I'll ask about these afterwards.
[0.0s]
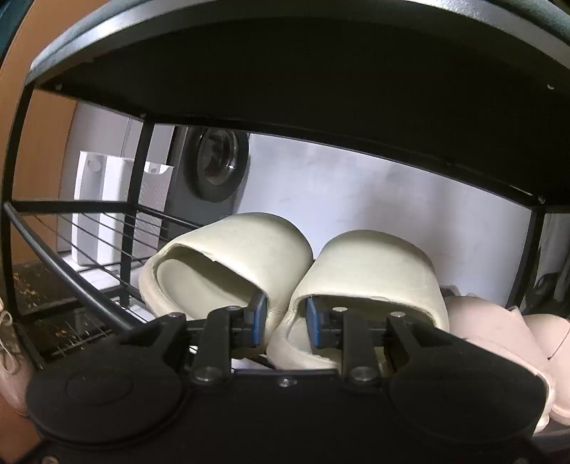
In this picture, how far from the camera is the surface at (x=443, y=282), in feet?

4.3 ft.

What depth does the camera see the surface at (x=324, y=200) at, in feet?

4.9 ft.

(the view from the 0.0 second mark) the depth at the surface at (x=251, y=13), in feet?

0.3 ft.

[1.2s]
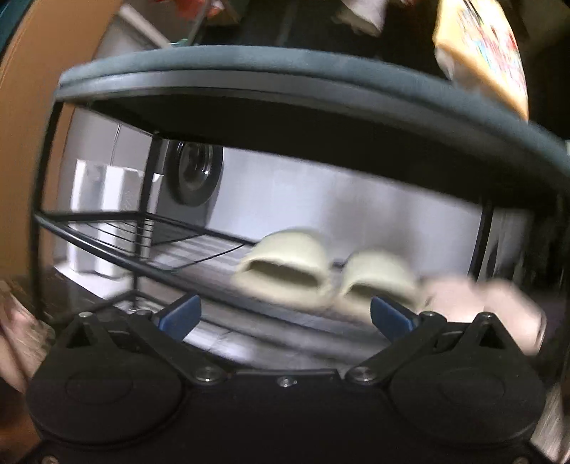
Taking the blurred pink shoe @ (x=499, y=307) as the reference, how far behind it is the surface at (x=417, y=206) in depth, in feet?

4.2 ft.

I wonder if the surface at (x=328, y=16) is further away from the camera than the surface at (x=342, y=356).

Yes.

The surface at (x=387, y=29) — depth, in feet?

5.0 ft.

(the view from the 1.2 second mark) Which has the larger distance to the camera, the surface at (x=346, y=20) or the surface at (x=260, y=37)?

The surface at (x=260, y=37).

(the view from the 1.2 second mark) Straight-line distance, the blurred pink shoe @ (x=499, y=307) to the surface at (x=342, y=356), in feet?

1.2 ft.

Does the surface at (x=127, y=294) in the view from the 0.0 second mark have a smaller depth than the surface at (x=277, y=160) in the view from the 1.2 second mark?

Yes.

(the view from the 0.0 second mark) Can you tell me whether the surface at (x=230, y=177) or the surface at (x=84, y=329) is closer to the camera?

The surface at (x=84, y=329).

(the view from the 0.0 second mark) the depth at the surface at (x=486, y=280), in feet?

4.0 ft.

